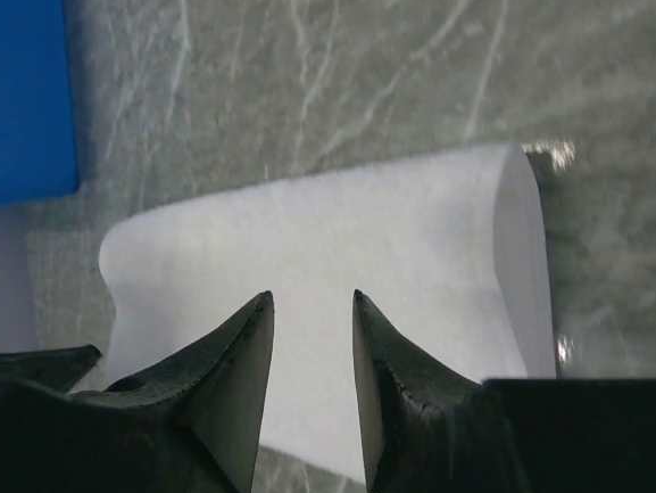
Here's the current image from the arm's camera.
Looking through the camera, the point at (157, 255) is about 0.363 m away.
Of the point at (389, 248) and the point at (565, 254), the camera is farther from the point at (389, 248).
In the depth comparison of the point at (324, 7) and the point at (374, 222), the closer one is the point at (374, 222).
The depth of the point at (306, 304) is 0.264 m.
